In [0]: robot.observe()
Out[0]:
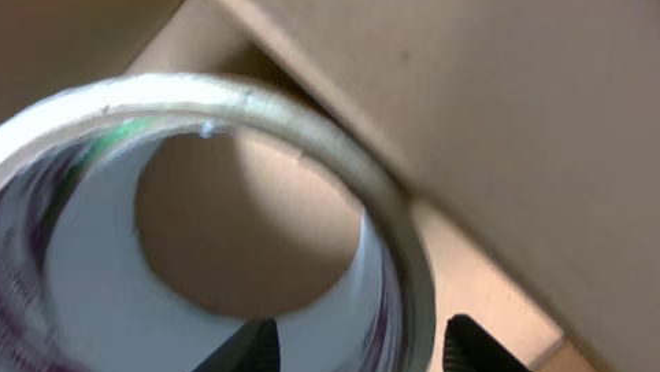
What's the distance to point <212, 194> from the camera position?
15.3 cm.
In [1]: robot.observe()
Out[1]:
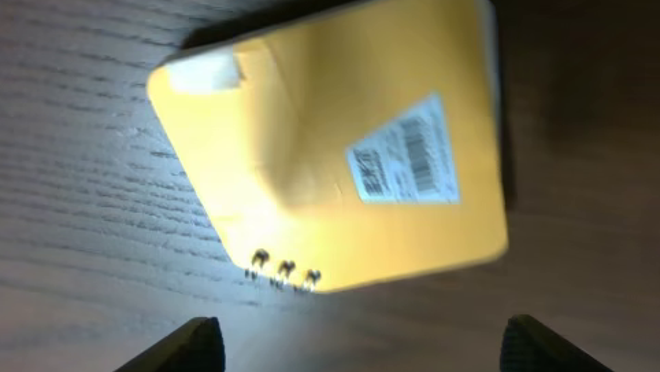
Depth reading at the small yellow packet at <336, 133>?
10.7 cm.
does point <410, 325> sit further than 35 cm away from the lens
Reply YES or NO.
NO.
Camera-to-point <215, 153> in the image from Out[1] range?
11.3 cm.
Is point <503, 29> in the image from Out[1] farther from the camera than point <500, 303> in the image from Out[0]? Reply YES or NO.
NO.
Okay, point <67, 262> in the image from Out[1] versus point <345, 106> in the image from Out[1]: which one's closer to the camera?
Point <345, 106> in the image from Out[1].
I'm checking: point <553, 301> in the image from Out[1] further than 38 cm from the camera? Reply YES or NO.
NO.
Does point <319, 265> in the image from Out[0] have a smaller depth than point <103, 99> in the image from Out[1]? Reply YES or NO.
NO.
